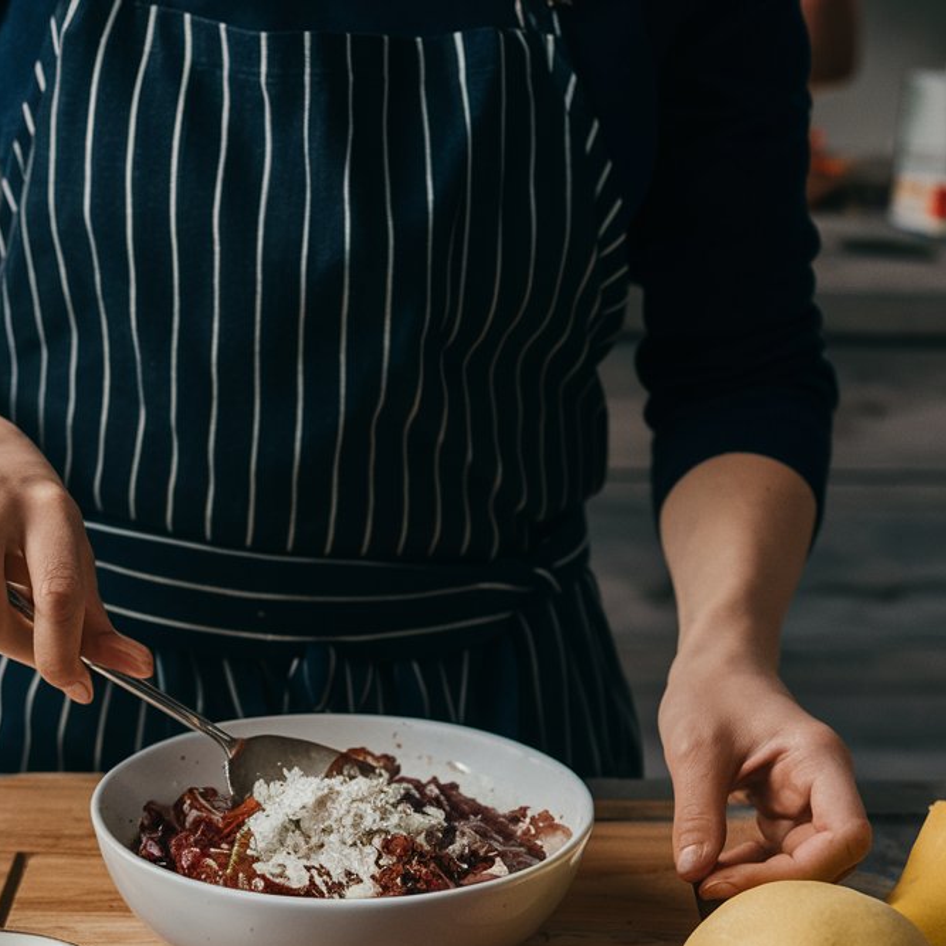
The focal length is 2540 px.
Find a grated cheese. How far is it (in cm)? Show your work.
Pixel: (332, 828)
Endpoints: (250, 837), (444, 819)
Apparent size = √((444 − 250)² + (837 − 819)²) = 195 px
Physical size ≈ 8.9 cm
Distance = focal length × physical size / apparent size = 2540 × 8.9 / 195 = 115.9 cm
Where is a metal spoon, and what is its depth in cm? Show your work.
Pixel: (234, 748)
Endpoints: (7, 600), (370, 772)
Apparent size = √((370 − 7)² + (772 − 600)²) = 402 px
Physical size ≈ 20.3 cm
Distance = focal length × physical size / apparent size = 2540 × 20.3 / 402 = 128.3 cm
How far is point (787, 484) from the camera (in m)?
1.397
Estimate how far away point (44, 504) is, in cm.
114.4
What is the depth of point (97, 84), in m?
1.349
